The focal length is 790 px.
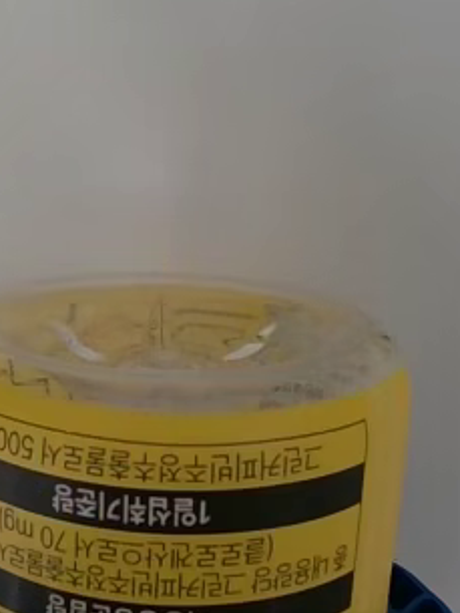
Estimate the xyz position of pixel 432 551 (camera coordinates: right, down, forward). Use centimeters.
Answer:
(3.7, 4.5, 15.2)

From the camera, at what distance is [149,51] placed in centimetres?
14.9

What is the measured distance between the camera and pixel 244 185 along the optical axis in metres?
0.149

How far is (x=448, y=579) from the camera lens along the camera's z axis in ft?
0.498

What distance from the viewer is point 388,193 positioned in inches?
5.70

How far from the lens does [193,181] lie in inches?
5.95

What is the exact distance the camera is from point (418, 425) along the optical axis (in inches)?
5.86

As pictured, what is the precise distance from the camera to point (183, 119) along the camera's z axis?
15.0 cm

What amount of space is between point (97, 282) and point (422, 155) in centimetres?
6.5

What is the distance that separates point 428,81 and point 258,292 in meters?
0.047

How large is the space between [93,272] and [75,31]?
0.155 feet

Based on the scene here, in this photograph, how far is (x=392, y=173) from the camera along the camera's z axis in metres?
0.144

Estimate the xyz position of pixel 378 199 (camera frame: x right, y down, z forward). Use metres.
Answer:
(0.026, -0.019, 0.145)

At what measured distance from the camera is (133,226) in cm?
15.5

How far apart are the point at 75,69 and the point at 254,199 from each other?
4.4 centimetres

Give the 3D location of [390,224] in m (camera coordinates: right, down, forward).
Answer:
(0.028, -0.015, 0.145)
